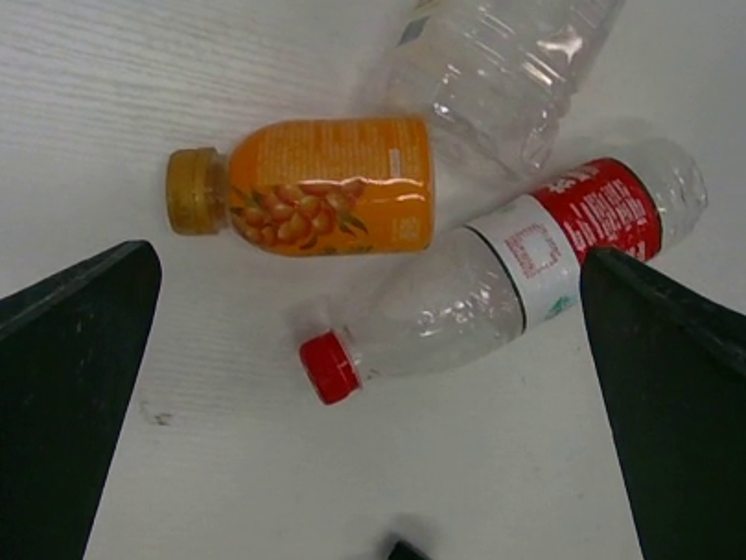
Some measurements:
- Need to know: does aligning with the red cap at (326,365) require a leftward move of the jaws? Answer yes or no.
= yes
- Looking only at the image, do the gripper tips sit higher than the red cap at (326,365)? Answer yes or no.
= yes
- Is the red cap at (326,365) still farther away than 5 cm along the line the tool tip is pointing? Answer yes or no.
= yes
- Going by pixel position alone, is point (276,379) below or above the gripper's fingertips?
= below
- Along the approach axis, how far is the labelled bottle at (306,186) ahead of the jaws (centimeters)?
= 11
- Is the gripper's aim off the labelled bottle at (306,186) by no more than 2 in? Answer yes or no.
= no
